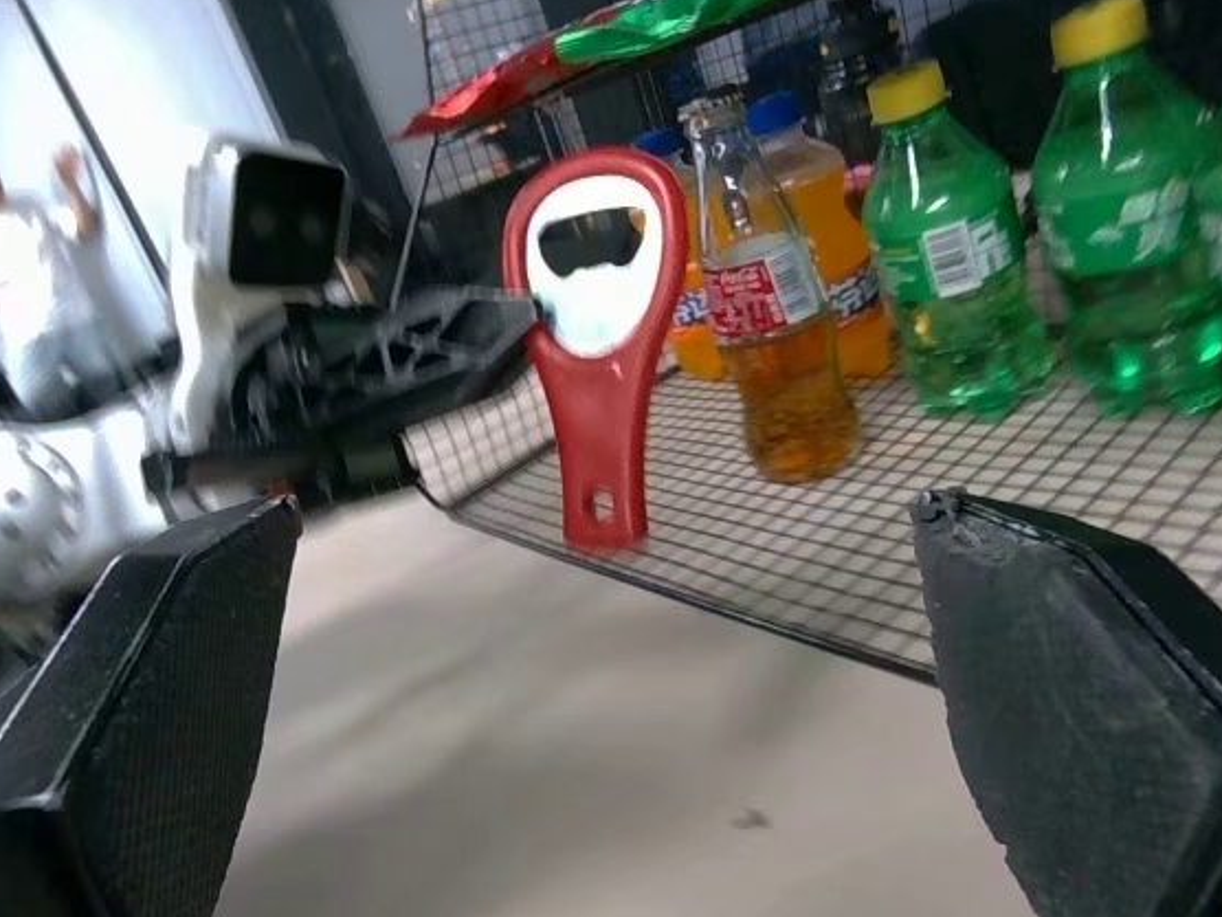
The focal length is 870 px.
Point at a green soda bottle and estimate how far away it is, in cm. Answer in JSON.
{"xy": [939, 205], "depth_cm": 35.0}
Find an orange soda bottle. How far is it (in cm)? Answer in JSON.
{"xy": [807, 166], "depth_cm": 43.3}
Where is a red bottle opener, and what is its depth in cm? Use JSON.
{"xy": [598, 344], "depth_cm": 20.4}
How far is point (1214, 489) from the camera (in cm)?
29.6
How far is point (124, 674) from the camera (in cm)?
6.4
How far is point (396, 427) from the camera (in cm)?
23.8
